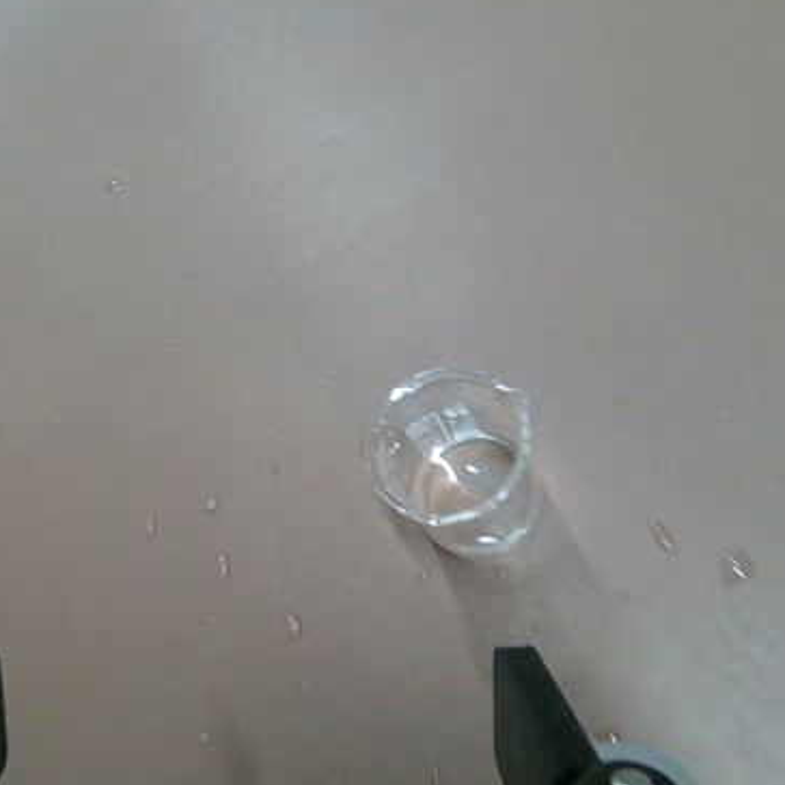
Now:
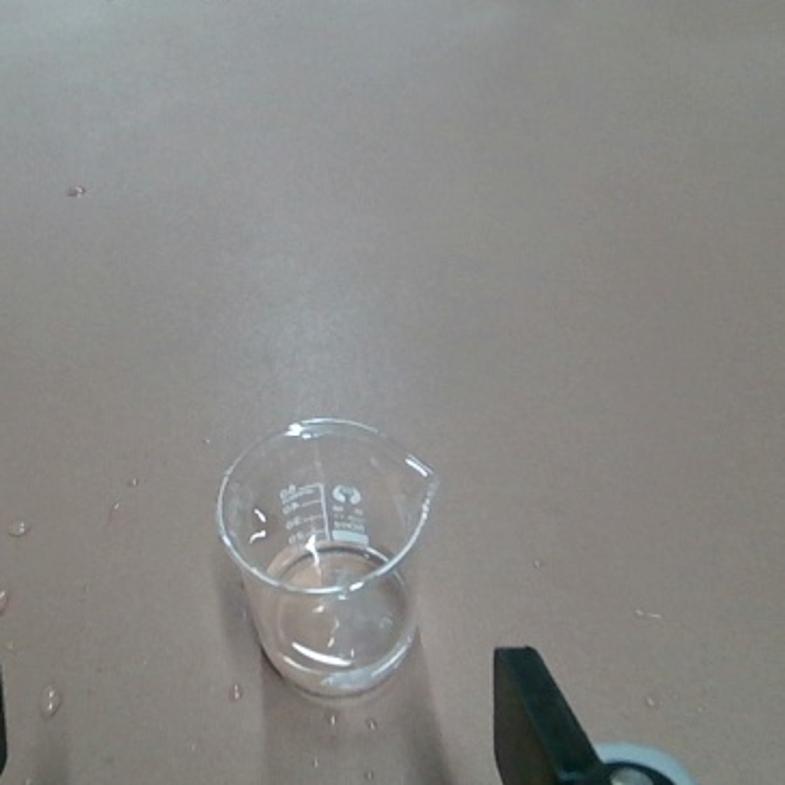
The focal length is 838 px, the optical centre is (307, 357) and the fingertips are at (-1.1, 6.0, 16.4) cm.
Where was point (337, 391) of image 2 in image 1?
[415, 303]
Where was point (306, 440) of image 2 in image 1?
[412, 393]
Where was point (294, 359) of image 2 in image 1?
[366, 284]
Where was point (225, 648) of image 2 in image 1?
[403, 545]
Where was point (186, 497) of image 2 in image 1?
[327, 437]
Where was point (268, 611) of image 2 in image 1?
[427, 520]
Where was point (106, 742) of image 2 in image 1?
[346, 641]
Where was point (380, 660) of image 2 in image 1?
[523, 523]
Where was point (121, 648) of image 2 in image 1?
[327, 570]
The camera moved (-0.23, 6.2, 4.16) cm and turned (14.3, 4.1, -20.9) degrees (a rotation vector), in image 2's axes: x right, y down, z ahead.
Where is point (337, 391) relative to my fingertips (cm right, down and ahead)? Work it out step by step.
In image 1: (415, 303)
Lens distortion: small
Corrected for the turn = (415, 303) rotated by (-14.3, -4.1, 20.9) degrees = (331, 541)
Shift in y = 541 - 391 = 150 px
Pixels from centre = 541 - 357 = 184 px
Depth = (focal length * move down - pixels from centre * move ahead) / shift = (838 * 6.2 - 184 * 4.16) / 150 = (5195.6 - 765.44) / 150 = 4430.16 / 150 = 29.5 cm
Right of the camera = (x - centre x) * depth / focal length = (337 - 307) * 29.5 / 838 = 1.1 cm
Down from the camera = (y - centre y) * depth / focal length = (391 - 357) * 29.5 / 838 = 1.2 cm
Offset = (right, down, depth) - fingertips = (1.1, 1.2, 29.5) - (-1.1, 6.0, 16.4) = (2.2, -4.8, 13.1) cm
Is that point where the fingertips would close? no
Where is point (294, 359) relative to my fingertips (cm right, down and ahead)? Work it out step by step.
In image 1: (366, 284)
Lens distortion: small
Corrected for the turn = (366, 284) rotated by (-14.3, -4.1, 20.9) degrees = (291, 505)
Shift in y = 505 - 359 = 146 px
Pixels from centre = 505 - 357 = 148 px
Depth = (focal length * move down - pixels from centre * move ahead) / shift = (838 * 6.2 - 148 * 4.16) / 146 = (5195.6 - 615.68) / 146 = 4579.92 / 146 = 31.4 cm
Right of the camera = (x - centre x) * depth / focal length = (294 - 307) * 31.4 / 838 = -0.5 cm
Down from the camera = (y - centre y) * depth / focal length = (359 - 357) * 31.4 / 838 = 0.1 cm
Offset = (right, down, depth) - fingertips = (-0.5, 0.1, 31.4) - (-1.1, 6.0, 16.4) = (0.6, -5.9, 15.0) cm
Is that point where the fingertips would close? no
